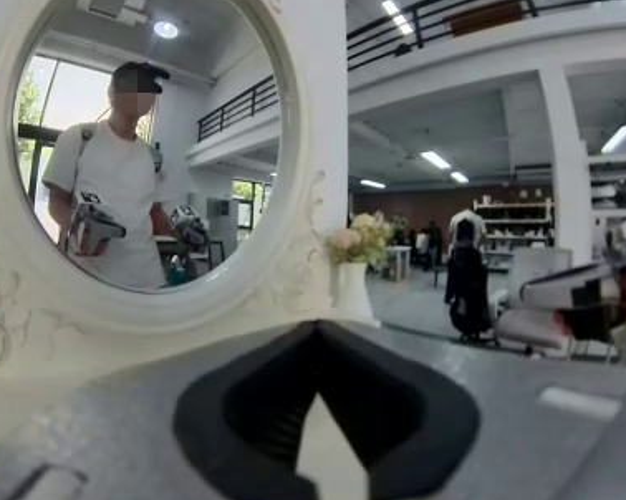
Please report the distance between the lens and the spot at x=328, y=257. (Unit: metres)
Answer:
Close to 0.611 m.
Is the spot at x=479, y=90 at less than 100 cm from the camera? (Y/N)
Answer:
N.
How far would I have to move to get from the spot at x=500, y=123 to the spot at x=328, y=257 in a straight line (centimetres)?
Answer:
Roughly 384.3 cm.
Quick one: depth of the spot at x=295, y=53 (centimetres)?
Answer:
Roughly 42.0 cm from the viewpoint.
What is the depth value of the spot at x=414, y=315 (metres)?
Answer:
Roughly 3.019 m from the viewpoint.
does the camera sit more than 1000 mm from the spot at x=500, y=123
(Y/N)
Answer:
Y.
